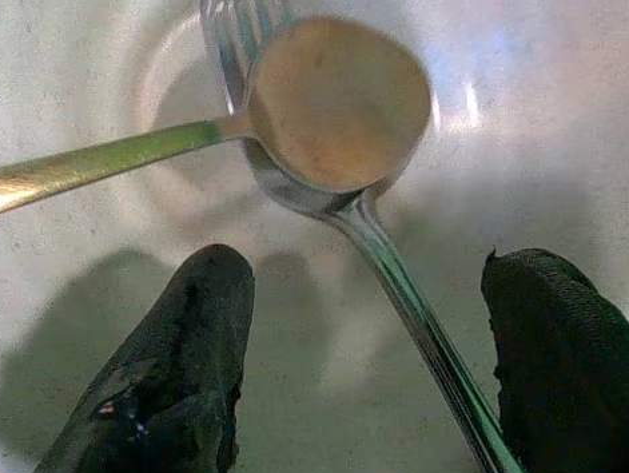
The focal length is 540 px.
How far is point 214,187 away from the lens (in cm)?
14.0

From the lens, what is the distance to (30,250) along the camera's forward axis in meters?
0.109

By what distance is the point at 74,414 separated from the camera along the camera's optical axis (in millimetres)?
64

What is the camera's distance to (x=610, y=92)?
0.135m

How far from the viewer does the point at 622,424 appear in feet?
0.198

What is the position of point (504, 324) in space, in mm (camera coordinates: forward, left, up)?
(91, -32, -15)

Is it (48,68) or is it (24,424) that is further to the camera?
(48,68)

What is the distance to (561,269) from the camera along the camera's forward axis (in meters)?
0.086

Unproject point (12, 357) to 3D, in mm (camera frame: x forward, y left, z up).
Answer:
(100, 55, -22)

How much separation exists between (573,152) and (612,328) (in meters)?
0.083

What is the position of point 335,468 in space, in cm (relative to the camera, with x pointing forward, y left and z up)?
(11.0, -0.4, -4.7)

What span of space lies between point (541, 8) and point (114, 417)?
136 millimetres

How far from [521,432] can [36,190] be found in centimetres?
9.7

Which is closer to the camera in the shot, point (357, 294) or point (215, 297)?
point (215, 297)

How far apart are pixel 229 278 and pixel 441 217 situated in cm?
7.9

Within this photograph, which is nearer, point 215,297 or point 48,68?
point 215,297

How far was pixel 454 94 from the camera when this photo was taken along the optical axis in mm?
150

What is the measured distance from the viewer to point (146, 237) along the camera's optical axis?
13.3 centimetres

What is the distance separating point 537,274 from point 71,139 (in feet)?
0.328

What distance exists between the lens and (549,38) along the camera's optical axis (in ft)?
0.456

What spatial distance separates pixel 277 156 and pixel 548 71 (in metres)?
0.076
